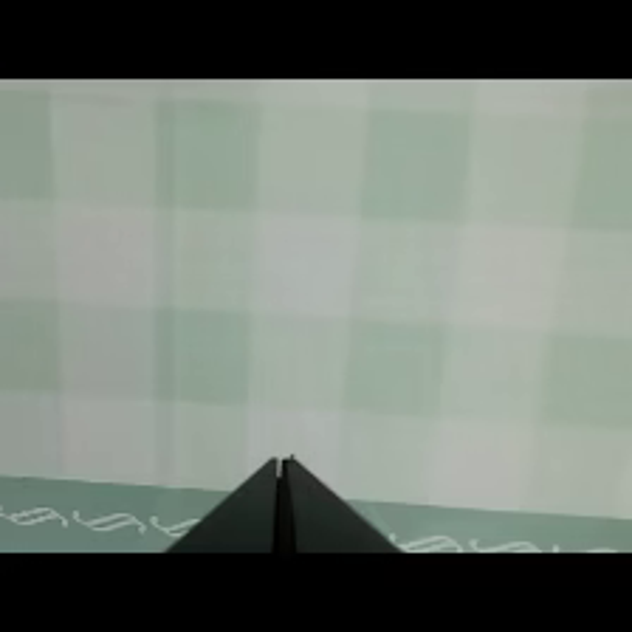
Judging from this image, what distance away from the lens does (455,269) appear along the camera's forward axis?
28.4 cm

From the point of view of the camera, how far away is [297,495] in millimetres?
164

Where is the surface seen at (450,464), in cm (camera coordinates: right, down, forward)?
(8.4, 5.4, 30.9)

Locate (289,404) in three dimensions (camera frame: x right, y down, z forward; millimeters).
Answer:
(7, 25, 304)

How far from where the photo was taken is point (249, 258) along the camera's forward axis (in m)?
0.286

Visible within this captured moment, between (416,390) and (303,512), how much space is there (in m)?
0.159

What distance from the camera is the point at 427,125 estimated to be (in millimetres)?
263

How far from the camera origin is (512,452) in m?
0.306

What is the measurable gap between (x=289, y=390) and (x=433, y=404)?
6.7 centimetres

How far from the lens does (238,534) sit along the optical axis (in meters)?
0.139

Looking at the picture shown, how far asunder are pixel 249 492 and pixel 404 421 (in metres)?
0.155

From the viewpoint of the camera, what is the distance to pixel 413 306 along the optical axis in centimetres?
28.9

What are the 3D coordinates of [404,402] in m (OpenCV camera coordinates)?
(0.061, 0.024, 0.302)

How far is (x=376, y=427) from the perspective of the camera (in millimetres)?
306

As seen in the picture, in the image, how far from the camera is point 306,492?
0.542 feet

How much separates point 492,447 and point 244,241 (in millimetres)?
151

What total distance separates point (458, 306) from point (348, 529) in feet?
0.560
